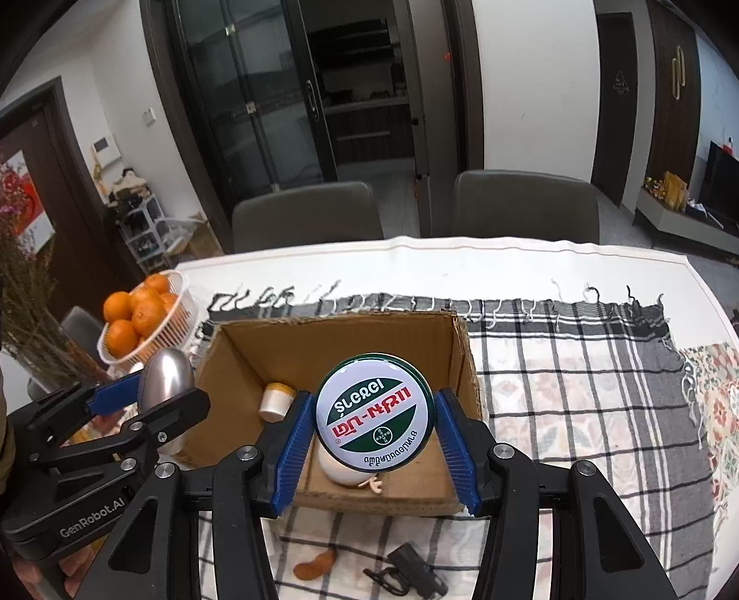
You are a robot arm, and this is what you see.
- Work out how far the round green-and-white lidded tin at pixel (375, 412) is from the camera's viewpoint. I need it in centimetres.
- 10.4 cm
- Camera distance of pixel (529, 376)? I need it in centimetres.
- 32.6 cm
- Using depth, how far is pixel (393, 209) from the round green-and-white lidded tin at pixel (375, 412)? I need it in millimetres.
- 2274 mm
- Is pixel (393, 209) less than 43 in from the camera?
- No
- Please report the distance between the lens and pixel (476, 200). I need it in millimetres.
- 574 mm
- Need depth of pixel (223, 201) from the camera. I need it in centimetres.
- 160.1 cm
